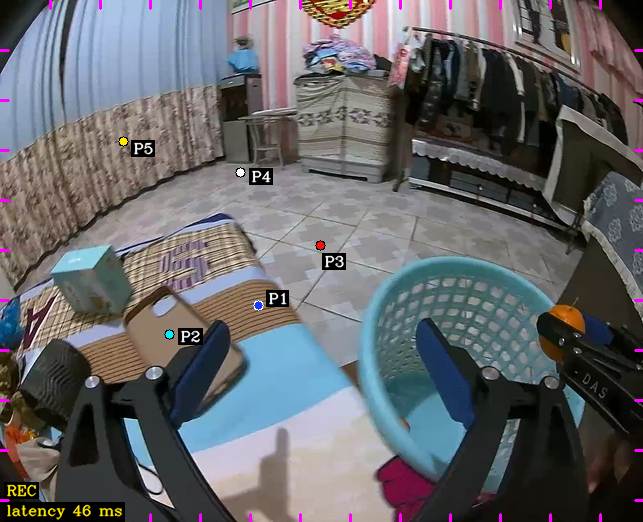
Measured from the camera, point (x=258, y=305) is 235 mm away.
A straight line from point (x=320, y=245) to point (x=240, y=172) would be 1530 mm long.
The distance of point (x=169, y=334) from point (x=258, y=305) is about 95 mm.
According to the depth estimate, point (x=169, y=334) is 198 mm from the camera.
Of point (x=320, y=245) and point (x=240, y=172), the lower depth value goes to point (x=320, y=245).
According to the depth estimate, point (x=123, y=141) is 1559 mm from the camera.
